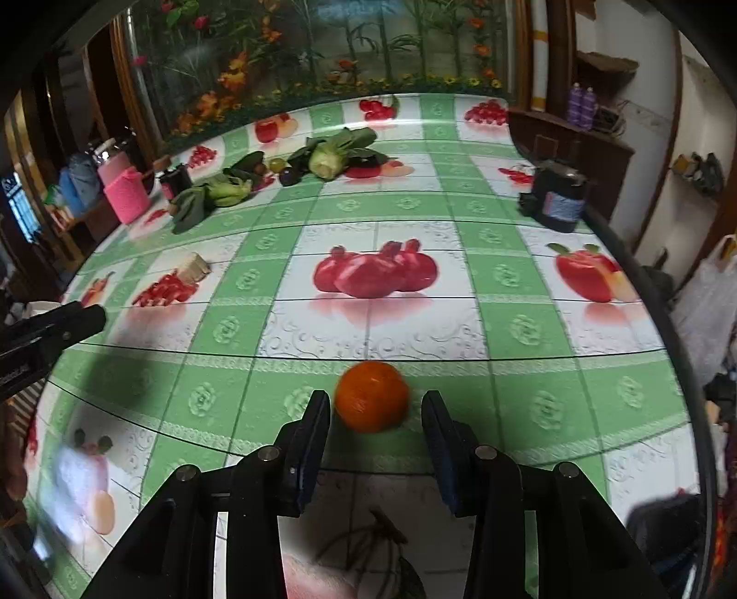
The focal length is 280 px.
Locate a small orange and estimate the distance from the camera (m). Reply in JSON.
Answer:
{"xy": [371, 396], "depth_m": 0.115}

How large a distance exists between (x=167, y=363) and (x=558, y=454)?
249 mm

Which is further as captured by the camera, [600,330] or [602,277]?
[602,277]

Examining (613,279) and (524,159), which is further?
(524,159)

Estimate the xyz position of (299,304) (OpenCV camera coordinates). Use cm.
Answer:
(-4.8, -1.6, 18.7)

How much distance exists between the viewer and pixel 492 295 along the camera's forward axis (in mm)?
176

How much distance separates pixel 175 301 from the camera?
8.11 inches

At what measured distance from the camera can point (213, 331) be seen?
0.588 ft

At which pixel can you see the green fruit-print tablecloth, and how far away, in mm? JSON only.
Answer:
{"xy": [415, 221], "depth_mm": 237}

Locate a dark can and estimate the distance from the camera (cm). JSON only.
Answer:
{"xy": [555, 201], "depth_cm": 19.8}

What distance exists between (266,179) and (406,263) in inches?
11.53

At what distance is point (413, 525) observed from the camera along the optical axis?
9.8cm

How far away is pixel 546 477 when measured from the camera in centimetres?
6.6

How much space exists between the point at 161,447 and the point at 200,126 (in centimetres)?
145.0

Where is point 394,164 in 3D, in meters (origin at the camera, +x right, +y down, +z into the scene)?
(0.032, -0.217, 0.334)

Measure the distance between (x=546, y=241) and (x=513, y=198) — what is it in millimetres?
82

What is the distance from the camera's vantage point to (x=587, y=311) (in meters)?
0.159

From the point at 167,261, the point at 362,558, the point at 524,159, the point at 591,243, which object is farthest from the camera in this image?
the point at 524,159

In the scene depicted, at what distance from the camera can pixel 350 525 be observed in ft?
0.330

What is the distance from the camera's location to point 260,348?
16.7 cm
